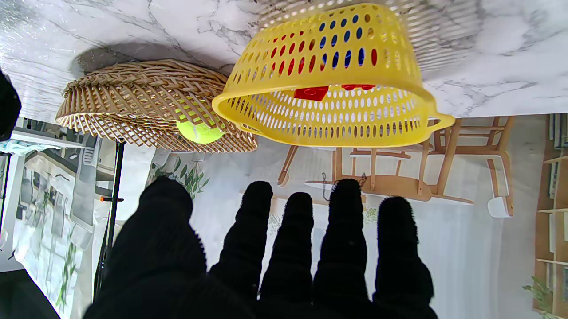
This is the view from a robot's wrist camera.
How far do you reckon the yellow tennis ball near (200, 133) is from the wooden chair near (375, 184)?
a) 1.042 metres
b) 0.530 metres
b
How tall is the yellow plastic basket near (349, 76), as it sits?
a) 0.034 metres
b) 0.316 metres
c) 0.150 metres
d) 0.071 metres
d
